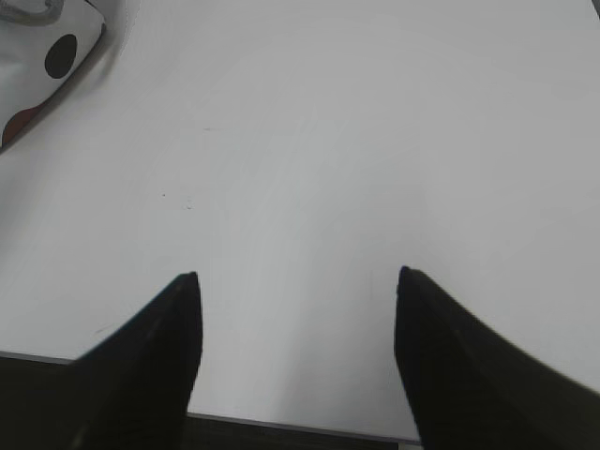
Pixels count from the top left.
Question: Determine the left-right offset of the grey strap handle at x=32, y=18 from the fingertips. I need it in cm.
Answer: About 22.2 cm to the left, I think.

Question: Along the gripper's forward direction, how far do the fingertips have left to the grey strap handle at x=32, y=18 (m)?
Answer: 0.337 m.

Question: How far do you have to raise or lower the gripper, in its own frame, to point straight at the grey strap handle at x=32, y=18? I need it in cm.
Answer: It's 5.7 cm up in the gripper's frame.

